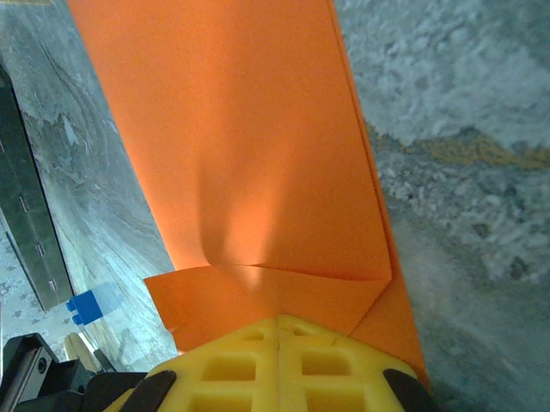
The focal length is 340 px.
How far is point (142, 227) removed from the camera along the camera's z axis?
0.517 feet

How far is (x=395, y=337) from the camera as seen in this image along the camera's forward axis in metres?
0.066

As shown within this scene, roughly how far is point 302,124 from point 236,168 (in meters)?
0.026

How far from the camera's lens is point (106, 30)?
11.2 centimetres

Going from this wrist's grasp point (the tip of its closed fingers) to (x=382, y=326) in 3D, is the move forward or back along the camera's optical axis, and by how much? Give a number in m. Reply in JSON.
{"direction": "back", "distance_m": 0.026}

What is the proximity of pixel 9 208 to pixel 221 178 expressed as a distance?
37.1cm

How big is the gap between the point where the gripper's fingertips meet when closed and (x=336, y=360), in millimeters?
25

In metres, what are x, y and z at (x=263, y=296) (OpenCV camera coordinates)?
(-0.004, 0.026, 0.096)

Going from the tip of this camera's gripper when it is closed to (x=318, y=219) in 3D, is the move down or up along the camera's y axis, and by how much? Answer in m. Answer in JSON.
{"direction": "up", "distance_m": 0.033}

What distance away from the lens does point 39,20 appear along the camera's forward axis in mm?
166

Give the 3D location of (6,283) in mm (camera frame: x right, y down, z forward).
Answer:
(-495, 142, 609)

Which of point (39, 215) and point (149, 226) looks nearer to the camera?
point (149, 226)

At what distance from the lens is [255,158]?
0.256 ft

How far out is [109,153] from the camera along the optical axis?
15.6 cm

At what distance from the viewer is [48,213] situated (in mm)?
385

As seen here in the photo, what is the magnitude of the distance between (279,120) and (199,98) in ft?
0.095

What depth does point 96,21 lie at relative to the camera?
11.5 centimetres

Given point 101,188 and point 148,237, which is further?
point 101,188

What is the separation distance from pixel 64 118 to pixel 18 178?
0.197 m

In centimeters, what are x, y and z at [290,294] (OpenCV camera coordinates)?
(0.4, 2.3, 8.6)

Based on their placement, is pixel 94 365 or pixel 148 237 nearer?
pixel 148 237

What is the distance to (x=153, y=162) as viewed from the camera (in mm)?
121

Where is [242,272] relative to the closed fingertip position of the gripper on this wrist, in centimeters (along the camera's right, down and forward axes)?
(-1.1, -1.6, 0.7)

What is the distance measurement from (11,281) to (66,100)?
0.607 meters

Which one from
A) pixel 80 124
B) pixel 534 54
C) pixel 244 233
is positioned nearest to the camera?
pixel 534 54

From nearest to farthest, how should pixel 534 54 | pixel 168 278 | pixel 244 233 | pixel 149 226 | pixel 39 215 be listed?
pixel 534 54, pixel 244 233, pixel 168 278, pixel 149 226, pixel 39 215
